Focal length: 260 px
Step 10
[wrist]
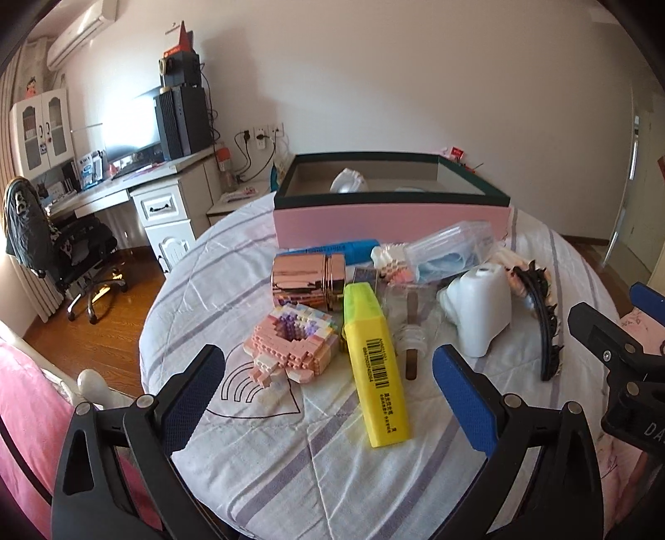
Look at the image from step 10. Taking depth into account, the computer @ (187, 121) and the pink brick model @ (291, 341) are one hundred twenty-five centimetres apart.
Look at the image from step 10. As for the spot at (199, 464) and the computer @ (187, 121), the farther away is the computer @ (187, 121).
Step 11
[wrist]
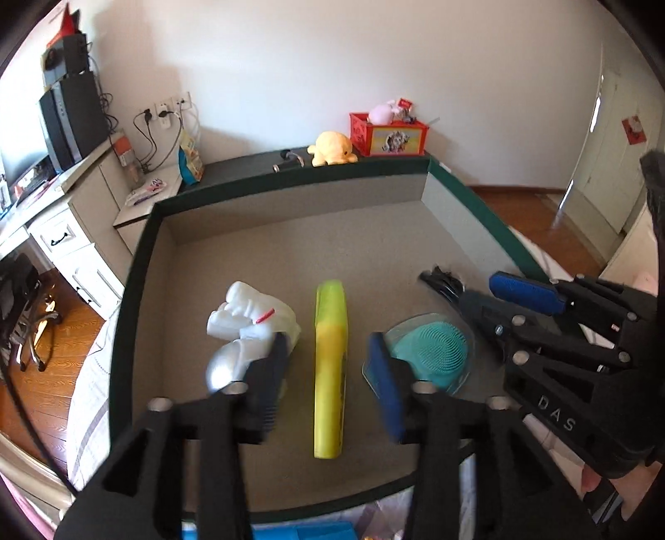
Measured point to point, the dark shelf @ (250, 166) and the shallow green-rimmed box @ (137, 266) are ninety-eight centimetres apart.
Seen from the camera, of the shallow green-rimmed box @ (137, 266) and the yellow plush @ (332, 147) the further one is the yellow plush.
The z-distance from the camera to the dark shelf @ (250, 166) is ninety-nine centimetres.
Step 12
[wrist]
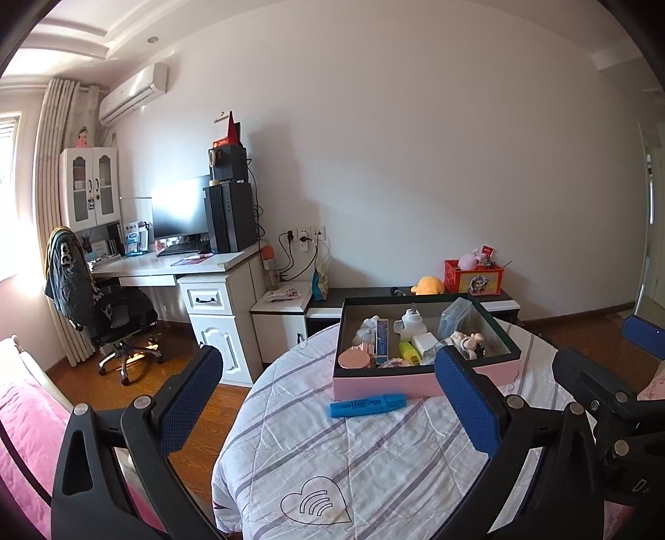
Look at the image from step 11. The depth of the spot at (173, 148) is ninety-two centimetres.
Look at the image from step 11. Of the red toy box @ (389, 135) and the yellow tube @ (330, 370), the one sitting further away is the red toy box.
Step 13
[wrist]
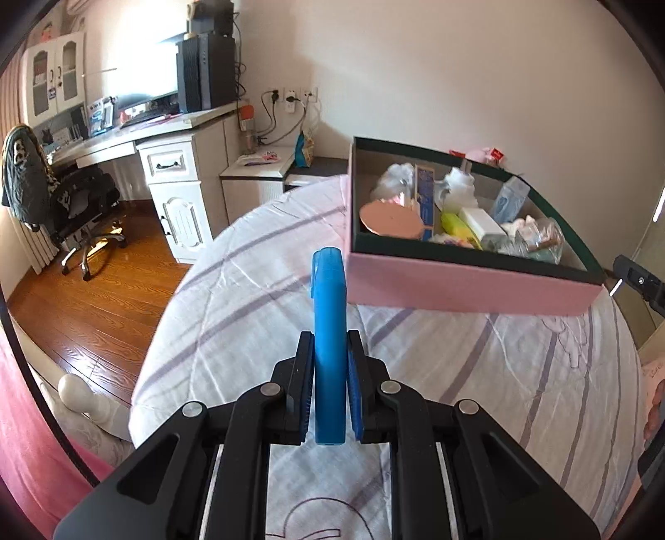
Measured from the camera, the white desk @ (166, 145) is seventy-five centimetres away.
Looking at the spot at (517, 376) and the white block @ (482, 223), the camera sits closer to the spot at (517, 376).
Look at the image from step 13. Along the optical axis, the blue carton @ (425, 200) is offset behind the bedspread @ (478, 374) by eight centimetres.
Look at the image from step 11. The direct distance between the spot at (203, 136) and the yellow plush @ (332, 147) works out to sixty-one centimetres.
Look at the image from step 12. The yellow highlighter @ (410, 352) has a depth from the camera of thirty-nine centimetres.
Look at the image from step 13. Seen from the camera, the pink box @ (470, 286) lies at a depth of sixteen centimetres.
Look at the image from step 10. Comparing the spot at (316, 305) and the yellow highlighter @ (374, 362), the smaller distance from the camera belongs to the yellow highlighter @ (374, 362).
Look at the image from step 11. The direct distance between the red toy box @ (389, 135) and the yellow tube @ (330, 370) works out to one hundred twelve centimetres.
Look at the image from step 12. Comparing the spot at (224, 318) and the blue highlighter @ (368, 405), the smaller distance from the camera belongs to the blue highlighter @ (368, 405).
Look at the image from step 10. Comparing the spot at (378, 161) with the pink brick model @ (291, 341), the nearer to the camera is the pink brick model @ (291, 341).
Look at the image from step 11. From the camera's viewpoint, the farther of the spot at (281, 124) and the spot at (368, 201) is the spot at (281, 124).
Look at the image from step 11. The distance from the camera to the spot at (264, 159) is one hundred three centimetres.
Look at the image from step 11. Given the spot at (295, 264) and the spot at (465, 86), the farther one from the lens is the spot at (465, 86).
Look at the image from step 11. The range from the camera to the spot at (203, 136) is ninety-five centimetres.
